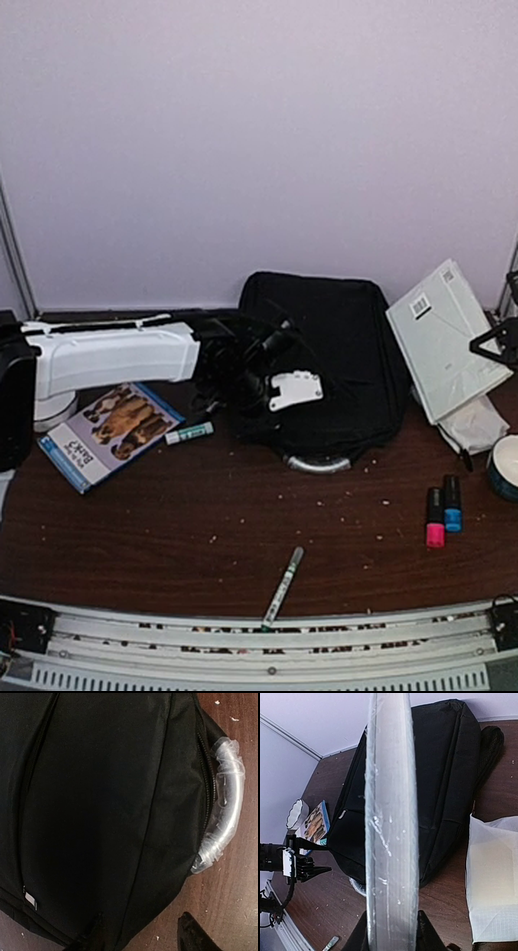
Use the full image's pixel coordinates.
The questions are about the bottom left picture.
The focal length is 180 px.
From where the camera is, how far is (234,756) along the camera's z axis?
0.374ft

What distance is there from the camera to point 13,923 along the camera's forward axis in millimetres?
269

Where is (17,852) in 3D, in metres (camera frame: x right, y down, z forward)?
(-0.100, 0.026, 0.140)

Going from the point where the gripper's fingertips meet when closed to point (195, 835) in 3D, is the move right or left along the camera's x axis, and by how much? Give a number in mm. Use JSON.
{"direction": "right", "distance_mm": 35}

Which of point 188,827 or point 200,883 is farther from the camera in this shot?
point 200,883

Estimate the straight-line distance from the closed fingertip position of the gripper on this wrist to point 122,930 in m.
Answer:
0.035

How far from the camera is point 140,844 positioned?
119 mm

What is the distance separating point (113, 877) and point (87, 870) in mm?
20

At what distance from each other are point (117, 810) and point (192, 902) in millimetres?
106

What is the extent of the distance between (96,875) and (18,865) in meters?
0.081

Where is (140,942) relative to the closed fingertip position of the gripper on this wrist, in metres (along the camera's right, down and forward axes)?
(0.004, 0.076, 0.077)

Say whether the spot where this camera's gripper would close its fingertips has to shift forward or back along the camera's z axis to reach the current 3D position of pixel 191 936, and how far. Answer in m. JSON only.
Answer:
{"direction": "back", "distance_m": 0.026}

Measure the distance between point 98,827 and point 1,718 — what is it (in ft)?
0.562

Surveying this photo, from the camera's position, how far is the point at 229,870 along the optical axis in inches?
5.24

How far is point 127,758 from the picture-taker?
121 millimetres

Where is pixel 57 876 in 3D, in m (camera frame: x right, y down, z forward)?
(-0.057, 0.042, 0.131)

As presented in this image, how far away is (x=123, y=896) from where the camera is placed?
118 mm

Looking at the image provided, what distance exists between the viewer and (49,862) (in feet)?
0.436

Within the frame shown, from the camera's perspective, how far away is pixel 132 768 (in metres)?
0.120

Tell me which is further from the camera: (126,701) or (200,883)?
(200,883)

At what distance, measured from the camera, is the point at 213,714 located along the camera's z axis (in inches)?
5.10

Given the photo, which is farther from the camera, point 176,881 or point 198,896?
point 198,896

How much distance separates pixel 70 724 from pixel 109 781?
0.204 ft

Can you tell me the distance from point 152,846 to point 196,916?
0.297 ft

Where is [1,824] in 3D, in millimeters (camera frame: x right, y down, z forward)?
(-120, 2, 141)
